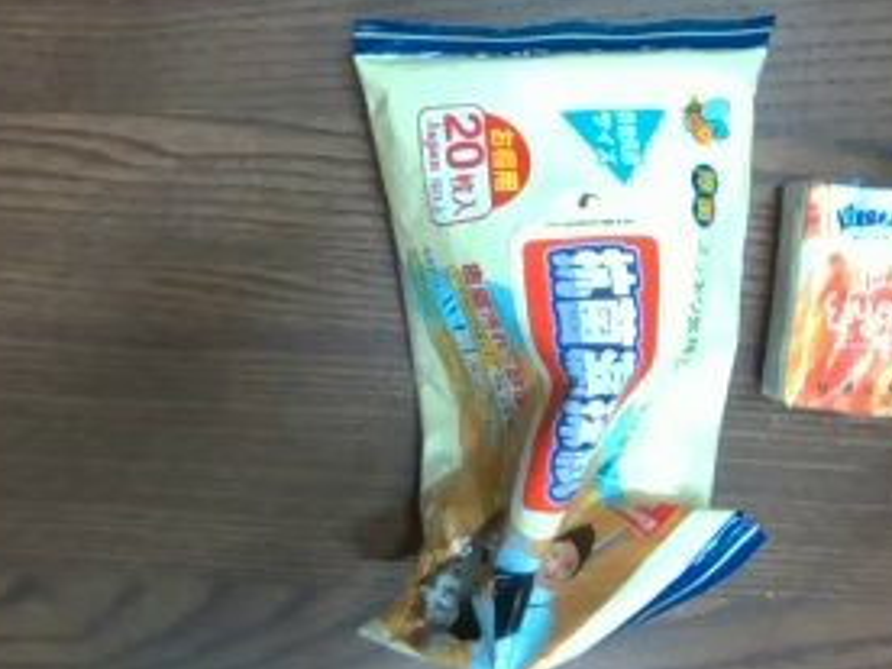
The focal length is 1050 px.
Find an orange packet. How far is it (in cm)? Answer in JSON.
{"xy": [854, 340], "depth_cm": 34.0}
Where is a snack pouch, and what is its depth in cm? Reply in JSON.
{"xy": [560, 130], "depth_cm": 32.8}
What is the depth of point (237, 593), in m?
0.37
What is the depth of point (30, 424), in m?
0.36
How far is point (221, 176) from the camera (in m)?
0.36
